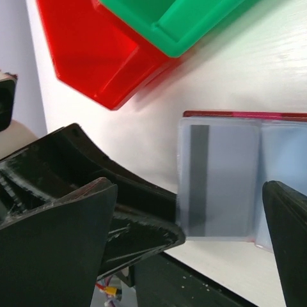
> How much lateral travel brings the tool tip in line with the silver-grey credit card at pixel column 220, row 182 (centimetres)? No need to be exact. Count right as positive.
2
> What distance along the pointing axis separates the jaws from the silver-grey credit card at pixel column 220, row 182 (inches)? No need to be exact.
1
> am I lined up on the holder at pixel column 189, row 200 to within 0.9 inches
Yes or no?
No.
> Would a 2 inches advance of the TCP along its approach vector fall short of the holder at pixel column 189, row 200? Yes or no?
No.
